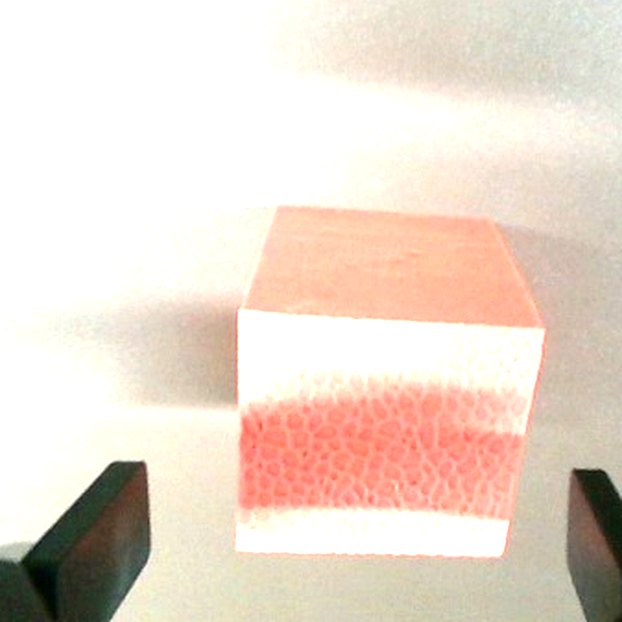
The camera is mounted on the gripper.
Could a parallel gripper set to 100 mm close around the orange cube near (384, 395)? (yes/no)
Yes

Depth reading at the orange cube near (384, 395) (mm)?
Somewhere near 144 mm.

